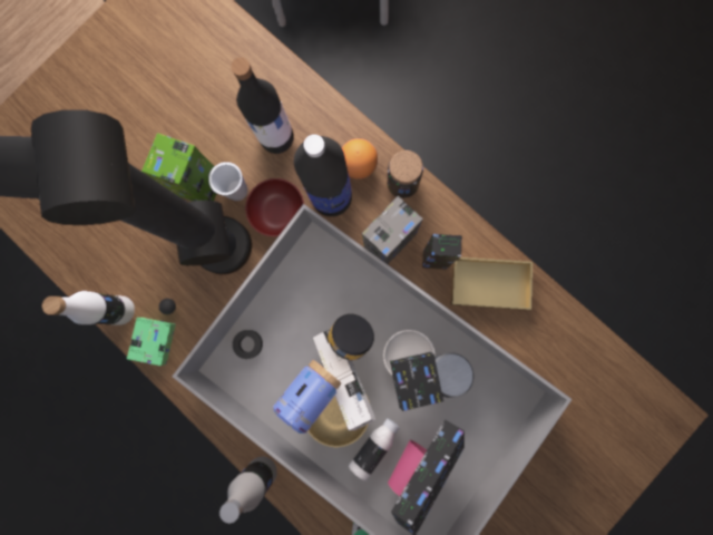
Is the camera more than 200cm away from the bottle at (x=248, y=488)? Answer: No
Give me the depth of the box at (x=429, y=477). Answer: Along the camera's viewing axis, the box at (x=429, y=477) is 82.8cm out.
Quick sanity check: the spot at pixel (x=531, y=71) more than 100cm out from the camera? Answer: Yes
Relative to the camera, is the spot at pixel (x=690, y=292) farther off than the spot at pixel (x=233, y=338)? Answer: Yes
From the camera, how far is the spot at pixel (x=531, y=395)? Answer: The depth of the spot at pixel (x=531, y=395) is 102.0cm.
